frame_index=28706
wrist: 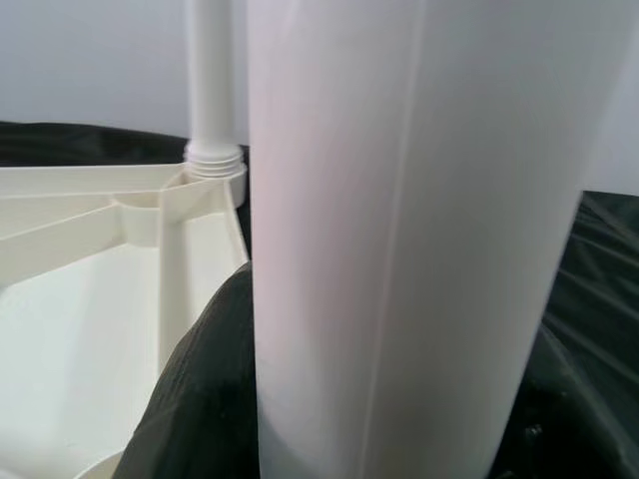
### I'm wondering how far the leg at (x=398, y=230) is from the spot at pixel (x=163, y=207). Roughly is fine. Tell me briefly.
approx 35 centimetres

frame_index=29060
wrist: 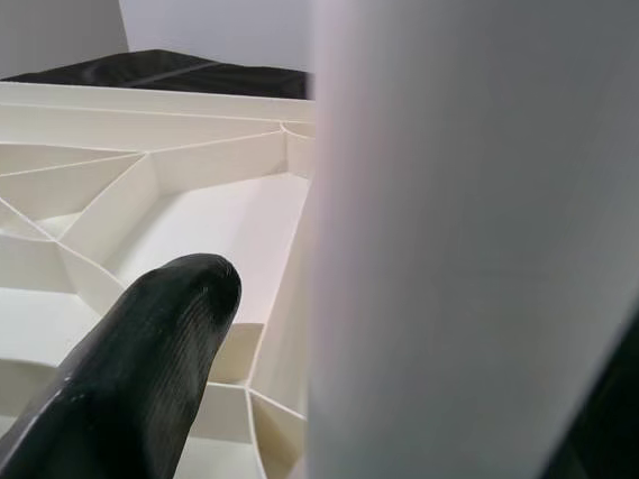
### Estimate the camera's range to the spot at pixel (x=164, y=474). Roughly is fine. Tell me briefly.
Depth: 7 centimetres.

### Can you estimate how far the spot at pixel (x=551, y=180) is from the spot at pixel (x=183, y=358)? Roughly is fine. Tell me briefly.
About 6 centimetres apart.

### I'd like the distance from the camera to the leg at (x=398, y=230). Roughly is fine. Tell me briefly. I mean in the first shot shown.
5 centimetres, roughly.

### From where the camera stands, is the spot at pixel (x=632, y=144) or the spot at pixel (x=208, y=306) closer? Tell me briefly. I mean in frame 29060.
The spot at pixel (x=632, y=144), it seems.

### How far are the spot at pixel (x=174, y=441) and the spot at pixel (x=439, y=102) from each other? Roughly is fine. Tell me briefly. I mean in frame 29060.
Close to 6 centimetres.

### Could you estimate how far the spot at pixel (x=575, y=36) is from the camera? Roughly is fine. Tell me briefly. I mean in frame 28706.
Around 4 centimetres.

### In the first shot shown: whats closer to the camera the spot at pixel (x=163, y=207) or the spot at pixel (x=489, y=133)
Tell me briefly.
Looks like the spot at pixel (x=489, y=133).

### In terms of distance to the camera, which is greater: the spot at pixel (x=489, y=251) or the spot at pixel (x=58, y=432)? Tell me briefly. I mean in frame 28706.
That would be the spot at pixel (x=58, y=432).

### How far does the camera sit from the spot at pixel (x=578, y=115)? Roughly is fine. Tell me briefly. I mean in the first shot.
4 centimetres or so.

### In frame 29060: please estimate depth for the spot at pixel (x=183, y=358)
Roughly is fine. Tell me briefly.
Somewhere near 7 centimetres.

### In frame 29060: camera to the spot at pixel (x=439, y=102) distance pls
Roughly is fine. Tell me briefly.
Depth: 5 centimetres.

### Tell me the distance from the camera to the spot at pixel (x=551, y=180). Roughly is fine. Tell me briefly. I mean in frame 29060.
Somewhere near 5 centimetres.

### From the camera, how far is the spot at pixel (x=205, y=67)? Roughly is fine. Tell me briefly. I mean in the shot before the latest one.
Looks like 37 centimetres.

